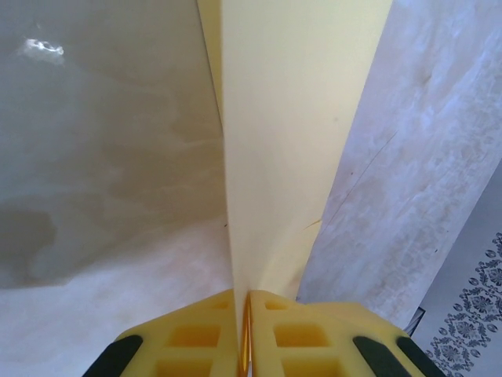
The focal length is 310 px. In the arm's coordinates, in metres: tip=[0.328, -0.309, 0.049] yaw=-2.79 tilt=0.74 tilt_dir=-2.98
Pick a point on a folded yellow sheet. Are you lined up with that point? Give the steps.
Folded yellow sheet: at (290, 141)
Spot straight below the gripper: (189, 246)
Offset right in the image ~ 0.050 m
Offset up in the image ~ 0.028 m
Image right, in the arm's axes = (cos(yaw), sin(yaw)) = (cos(-2.79), sin(-2.79)) = (-0.939, -0.344)
Image up, in the arm's axes = (-sin(yaw), cos(yaw)) = (0.344, -0.939)
Move = offset right * image right + offset up * image up = 0.050 * (-0.939, -0.344) + 0.028 * (0.344, -0.939) = (-0.037, -0.043) m
Goal = tip + move = (0.328, -0.309) + (-0.037, -0.043) = (0.291, -0.352) m
Length of the move = sqrt((-0.037)**2 + (-0.043)**2) = 0.057 m
Lined up (within 0.02 m)? 0.057 >= 0.02, so no
